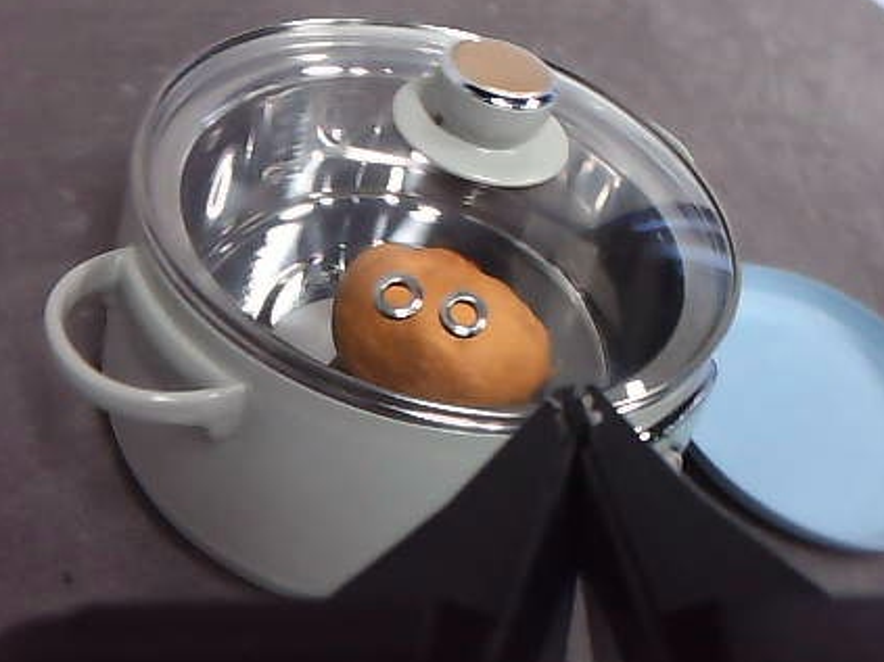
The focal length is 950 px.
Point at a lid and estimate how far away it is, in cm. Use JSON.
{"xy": [312, 143], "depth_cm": 44.1}
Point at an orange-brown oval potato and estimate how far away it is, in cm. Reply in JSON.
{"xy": [498, 366], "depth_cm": 35.7}
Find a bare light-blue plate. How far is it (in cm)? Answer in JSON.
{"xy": [832, 429], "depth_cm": 54.2}
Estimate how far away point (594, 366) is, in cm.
46.8
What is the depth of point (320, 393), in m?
0.289
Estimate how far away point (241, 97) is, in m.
0.401
